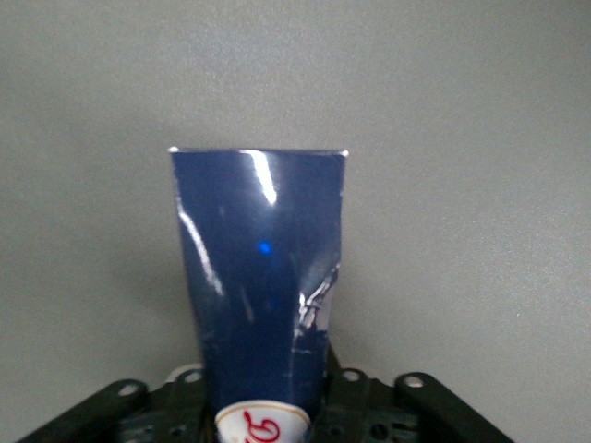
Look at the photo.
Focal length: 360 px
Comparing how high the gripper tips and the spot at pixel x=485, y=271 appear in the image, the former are lower.
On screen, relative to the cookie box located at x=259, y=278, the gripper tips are lower.
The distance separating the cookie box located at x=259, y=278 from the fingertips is 3.3 in.
